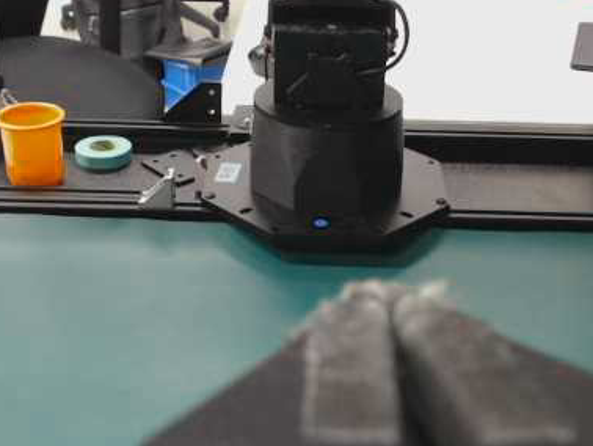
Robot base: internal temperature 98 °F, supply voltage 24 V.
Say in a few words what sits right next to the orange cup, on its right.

a roll of green tape

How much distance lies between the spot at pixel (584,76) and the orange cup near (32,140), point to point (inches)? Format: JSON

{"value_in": 24.9}

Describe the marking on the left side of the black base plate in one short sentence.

There is a small pale label with dark printing on it.

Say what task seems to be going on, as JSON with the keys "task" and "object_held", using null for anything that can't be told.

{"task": null, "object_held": null}

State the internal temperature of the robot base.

98 °F

